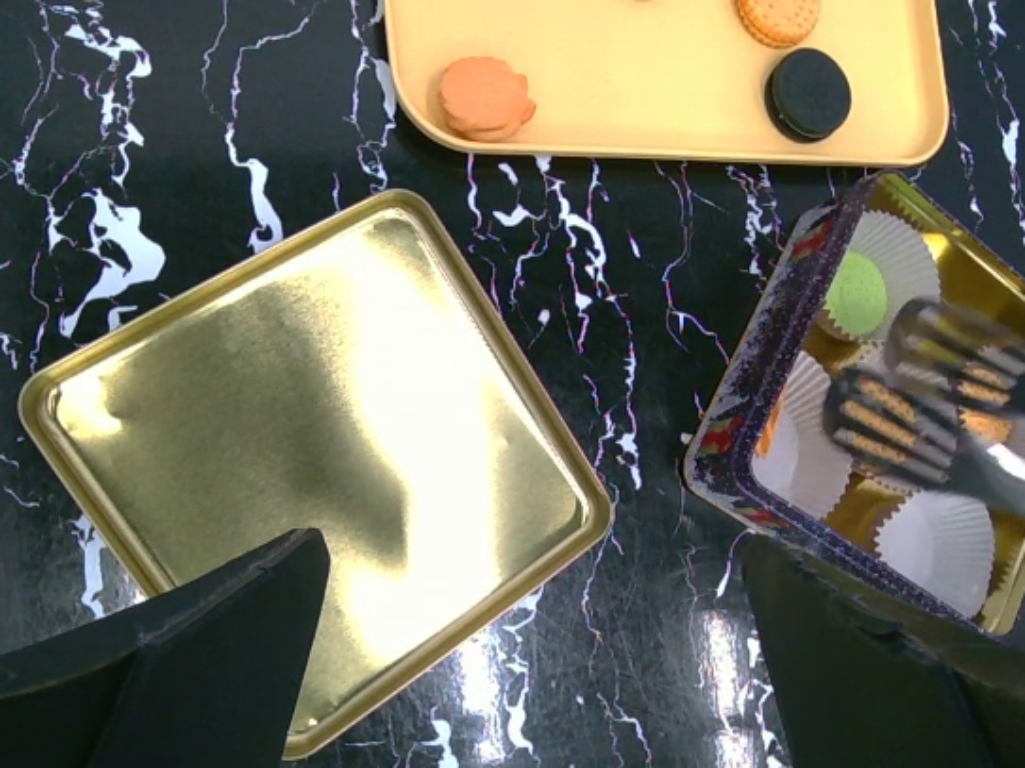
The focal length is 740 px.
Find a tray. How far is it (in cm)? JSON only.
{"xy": [340, 385], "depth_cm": 30.7}
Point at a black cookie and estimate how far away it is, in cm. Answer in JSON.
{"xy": [805, 85], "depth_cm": 37.5}
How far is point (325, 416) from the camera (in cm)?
30.5
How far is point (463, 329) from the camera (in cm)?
32.4
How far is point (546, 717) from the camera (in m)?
0.329
